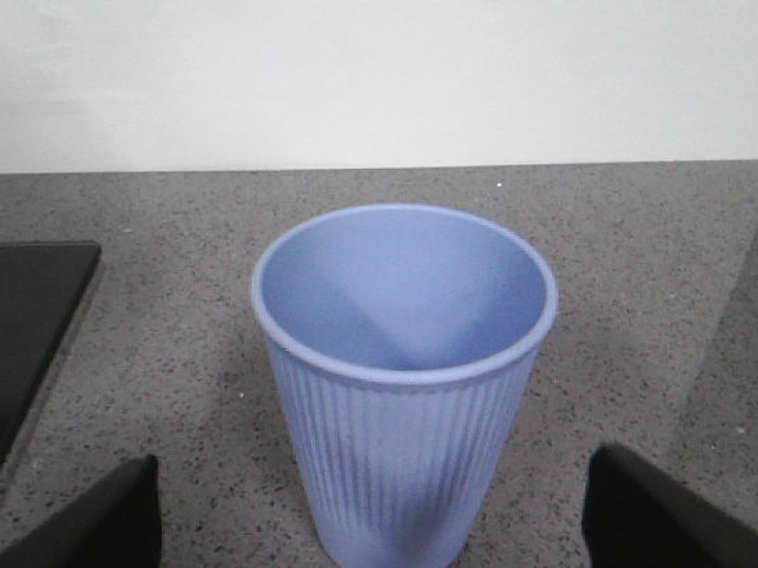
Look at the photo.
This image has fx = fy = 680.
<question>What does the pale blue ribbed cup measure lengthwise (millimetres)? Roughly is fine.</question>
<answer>about 112 millimeters</answer>
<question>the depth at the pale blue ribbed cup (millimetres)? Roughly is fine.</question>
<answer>about 234 millimeters</answer>
